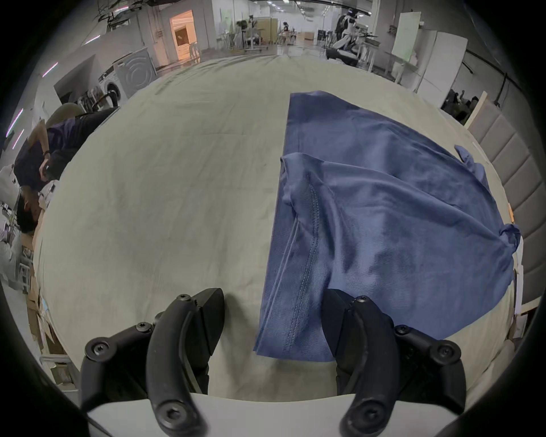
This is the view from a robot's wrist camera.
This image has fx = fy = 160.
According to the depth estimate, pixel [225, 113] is 20.8 cm from the camera.
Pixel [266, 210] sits 13.4 cm from the camera.
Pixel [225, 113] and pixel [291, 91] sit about 14.0 cm from each other.
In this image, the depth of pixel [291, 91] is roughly 24.6 cm.
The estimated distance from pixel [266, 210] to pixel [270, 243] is 2.9 cm.
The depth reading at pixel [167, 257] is 11.5 cm.
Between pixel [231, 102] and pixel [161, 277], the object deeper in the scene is pixel [231, 102].
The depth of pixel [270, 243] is 12.2 cm.
